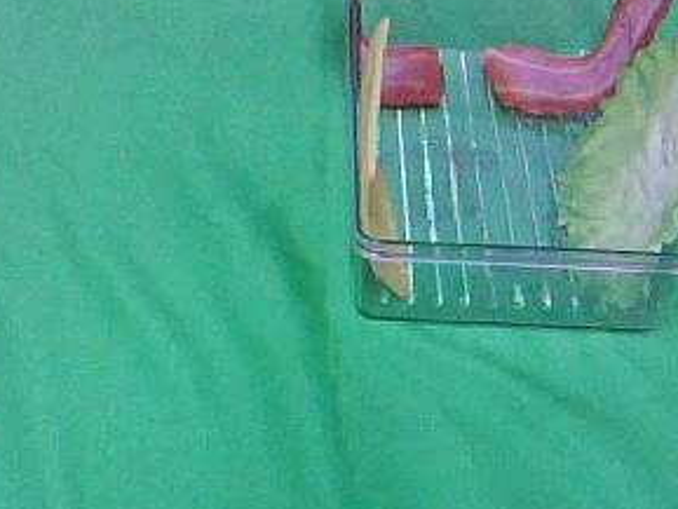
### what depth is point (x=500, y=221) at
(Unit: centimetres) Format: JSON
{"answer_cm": 50.1}

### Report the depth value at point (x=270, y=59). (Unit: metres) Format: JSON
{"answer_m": 0.562}

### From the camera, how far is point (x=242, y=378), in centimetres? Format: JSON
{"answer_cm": 43.6}

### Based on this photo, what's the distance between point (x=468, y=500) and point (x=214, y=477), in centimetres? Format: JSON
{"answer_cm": 9.0}

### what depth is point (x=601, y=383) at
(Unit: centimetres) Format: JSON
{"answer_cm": 45.1}

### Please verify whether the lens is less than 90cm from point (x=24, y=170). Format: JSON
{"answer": true}

